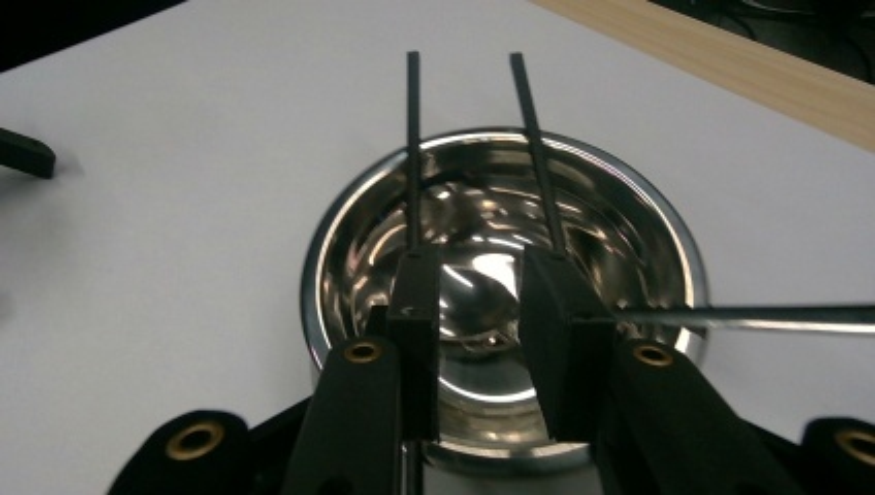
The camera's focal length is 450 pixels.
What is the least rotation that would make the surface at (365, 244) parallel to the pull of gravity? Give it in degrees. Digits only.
27
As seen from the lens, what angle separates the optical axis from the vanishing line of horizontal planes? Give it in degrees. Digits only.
56
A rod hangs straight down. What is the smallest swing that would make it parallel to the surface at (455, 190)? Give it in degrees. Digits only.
41
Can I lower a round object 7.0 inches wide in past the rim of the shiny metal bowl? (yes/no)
no
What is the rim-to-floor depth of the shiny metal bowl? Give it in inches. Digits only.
1.5
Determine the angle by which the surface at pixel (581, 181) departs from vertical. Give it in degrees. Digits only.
30
